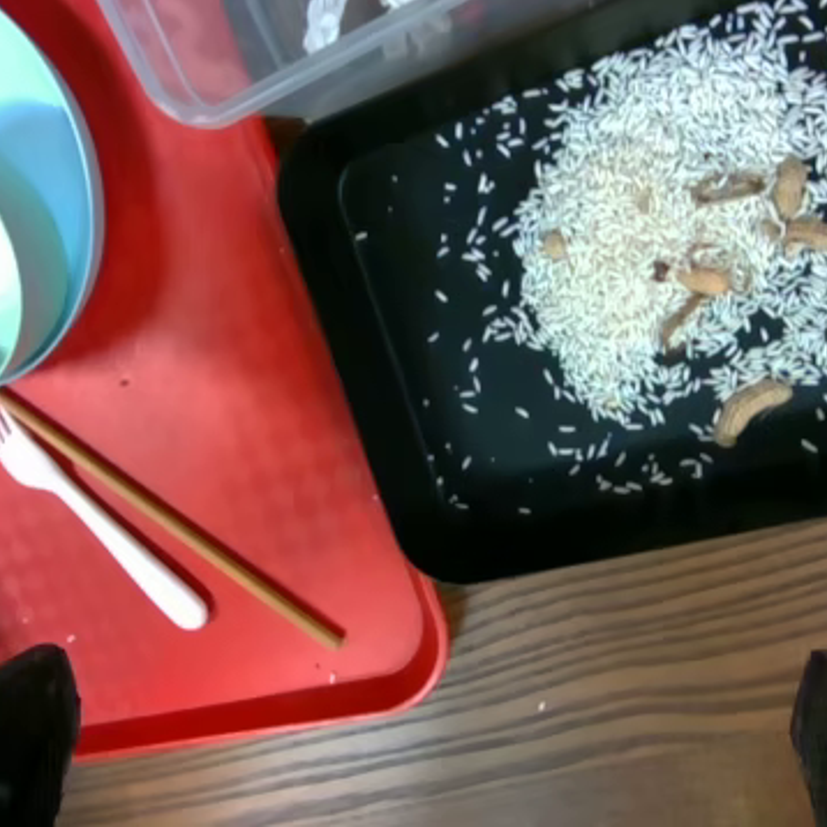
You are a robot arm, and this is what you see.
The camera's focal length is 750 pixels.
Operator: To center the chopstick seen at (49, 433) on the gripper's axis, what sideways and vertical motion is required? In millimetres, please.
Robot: 194 mm to the left, then 95 mm down.
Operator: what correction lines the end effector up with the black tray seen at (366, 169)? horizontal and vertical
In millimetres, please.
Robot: 29 mm to the left, then 34 mm up.
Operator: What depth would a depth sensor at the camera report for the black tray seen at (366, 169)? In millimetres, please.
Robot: ~305 mm.
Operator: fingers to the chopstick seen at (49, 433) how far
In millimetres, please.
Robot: ~340 mm.
